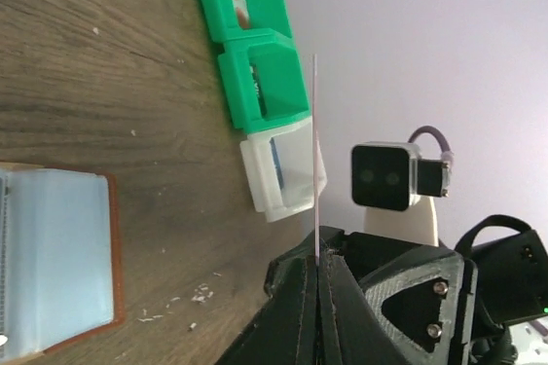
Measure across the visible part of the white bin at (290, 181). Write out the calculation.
Physical size: about 11.9 cm
Opposite edges: (274, 129), (295, 214)
Apparent size = sqrt((295 - 274)^2 + (214 - 129)^2) = 88 px
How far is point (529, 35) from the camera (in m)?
0.71
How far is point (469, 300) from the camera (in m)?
0.21
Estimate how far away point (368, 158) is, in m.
0.25
